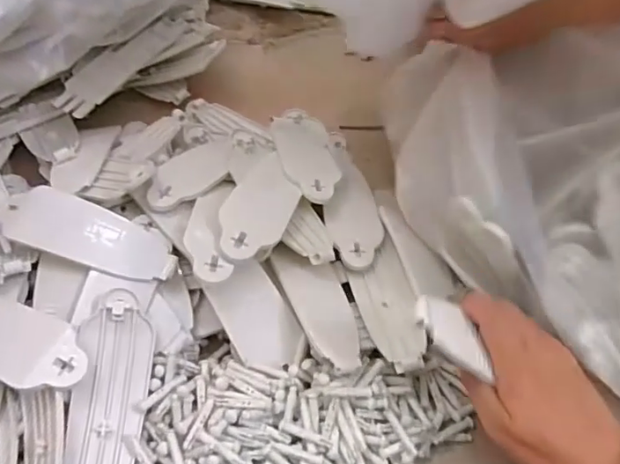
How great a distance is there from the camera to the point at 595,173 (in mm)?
356

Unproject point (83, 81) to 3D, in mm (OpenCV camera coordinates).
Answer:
(-238, -158, 567)

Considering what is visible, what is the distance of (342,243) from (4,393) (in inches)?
11.08

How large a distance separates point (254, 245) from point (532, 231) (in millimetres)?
202

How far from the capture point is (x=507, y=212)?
1.223 feet

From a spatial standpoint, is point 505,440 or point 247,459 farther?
point 247,459

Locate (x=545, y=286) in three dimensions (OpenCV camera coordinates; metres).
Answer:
(0.156, 0.036, 0.345)

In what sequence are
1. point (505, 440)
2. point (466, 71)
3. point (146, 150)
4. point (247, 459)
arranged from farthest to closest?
1. point (146, 150)
2. point (466, 71)
3. point (247, 459)
4. point (505, 440)

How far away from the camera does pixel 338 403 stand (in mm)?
384

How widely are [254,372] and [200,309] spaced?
0.246 ft

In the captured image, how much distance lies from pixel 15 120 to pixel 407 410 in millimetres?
498

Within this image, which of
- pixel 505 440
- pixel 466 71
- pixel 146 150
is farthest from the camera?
pixel 146 150

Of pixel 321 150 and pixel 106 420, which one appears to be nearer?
pixel 106 420

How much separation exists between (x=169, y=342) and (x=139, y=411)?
0.053 meters

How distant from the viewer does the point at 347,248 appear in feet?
1.498

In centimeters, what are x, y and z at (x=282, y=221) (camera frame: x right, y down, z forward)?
(-2.2, -0.8, 43.0)

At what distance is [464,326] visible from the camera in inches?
13.20

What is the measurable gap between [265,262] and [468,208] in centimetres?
16.8

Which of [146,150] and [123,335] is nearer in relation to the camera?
[123,335]

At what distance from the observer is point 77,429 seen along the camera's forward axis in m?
0.363

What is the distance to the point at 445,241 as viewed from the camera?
1.396 feet

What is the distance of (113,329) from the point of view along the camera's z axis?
0.391m

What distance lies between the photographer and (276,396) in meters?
0.379
